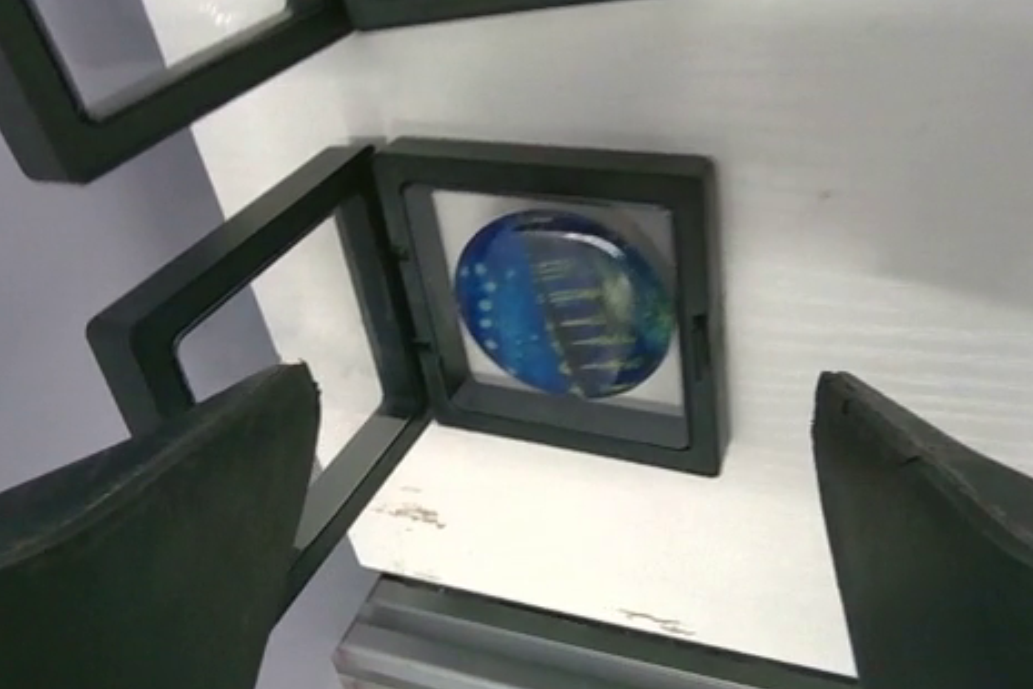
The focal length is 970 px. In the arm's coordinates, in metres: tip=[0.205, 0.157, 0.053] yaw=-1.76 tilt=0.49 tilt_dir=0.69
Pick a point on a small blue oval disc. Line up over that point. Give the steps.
Small blue oval disc: pixel (563, 296)
Where the gripper would land: (639, 277)
Error right in the picture ≈ -0.014 m
Error up in the picture ≈ -0.007 m
Picture right, in the arm's axes = (cos(yaw), sin(yaw)) = (cos(-1.76), sin(-1.76)) = (-0.188, -0.982)
Picture up, in the arm's axes = (-sin(yaw), cos(yaw)) = (0.982, -0.188)
Move = error right · picture right + error up · picture up = -0.014 · (-0.188, -0.982) + (-0.007) · (0.982, -0.188) = (-0.004, 0.015) m
New position = tip + move = (0.205, 0.157) + (-0.004, 0.015) = (0.201, 0.172) m
Distance to move = √((-0.004)² + 0.015²) = 0.016 m
Already lined up (within 0.02 m)? 0.016 < 0.02, so yes
